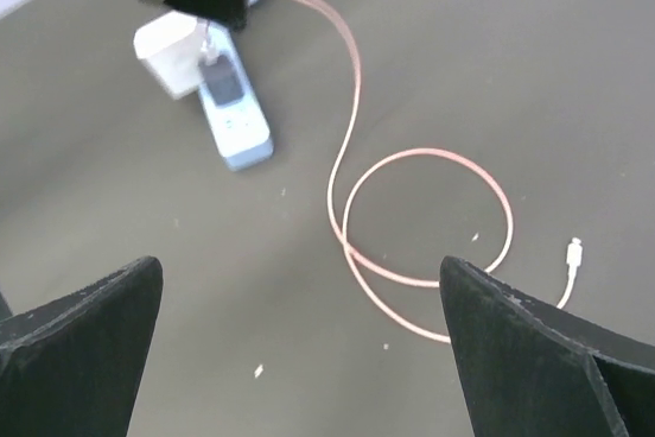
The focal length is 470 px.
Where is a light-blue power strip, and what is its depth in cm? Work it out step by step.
Pixel: (239, 127)
Endpoints: (203, 106), (251, 86)
Span in the image = √((251 − 203)² + (106 − 86)²) = 52 px
Actual span ≈ 4.6 cm
Depth = focal length × actual span / span in the image = 470 × 4.6 / 52 = 41.6 cm
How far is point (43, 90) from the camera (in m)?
0.485
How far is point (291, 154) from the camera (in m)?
0.407
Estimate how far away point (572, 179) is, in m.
0.363
